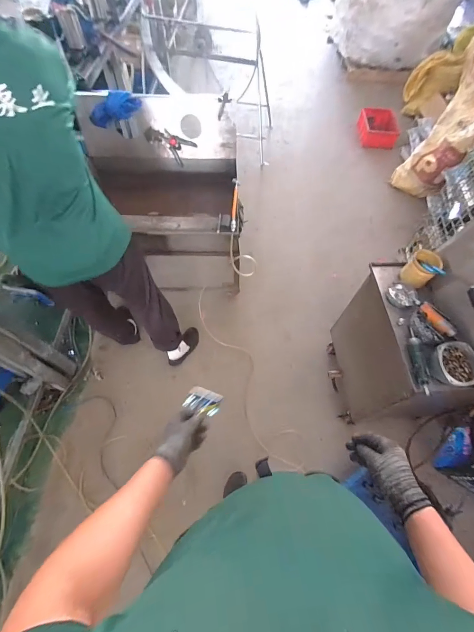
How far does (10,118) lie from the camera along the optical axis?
0.705 m

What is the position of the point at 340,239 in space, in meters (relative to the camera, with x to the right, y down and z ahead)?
(0.786, -0.578, 2.231)

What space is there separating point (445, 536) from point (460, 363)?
63.7cm

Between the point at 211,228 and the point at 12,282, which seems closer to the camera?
the point at 211,228

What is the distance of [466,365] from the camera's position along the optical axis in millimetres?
916

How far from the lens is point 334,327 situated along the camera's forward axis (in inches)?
62.96

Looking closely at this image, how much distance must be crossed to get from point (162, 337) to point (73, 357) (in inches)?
22.56

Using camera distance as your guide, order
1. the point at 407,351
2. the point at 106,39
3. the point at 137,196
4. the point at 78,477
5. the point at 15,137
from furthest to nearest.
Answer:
1. the point at 106,39
2. the point at 137,196
3. the point at 78,477
4. the point at 407,351
5. the point at 15,137

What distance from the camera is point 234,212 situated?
1.245m

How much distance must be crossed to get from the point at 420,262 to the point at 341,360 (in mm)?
692

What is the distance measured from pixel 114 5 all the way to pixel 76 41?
55.4 cm

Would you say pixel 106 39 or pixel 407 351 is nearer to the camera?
pixel 407 351

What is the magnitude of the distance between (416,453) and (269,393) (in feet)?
2.502

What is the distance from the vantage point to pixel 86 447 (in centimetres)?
147.0

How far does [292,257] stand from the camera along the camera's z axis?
6.951 ft

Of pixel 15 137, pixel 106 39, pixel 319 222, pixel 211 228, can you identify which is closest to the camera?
pixel 15 137

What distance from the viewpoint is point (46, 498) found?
4.415 ft

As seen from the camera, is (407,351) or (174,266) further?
(174,266)

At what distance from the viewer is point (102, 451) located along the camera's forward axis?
146.0 centimetres

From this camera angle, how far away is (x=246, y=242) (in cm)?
211.6

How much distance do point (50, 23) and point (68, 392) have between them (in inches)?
67.42

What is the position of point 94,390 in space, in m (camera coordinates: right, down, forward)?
(-0.732, 0.382, 1.583)

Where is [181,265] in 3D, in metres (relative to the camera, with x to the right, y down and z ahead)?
(-0.368, -0.338, 2.013)
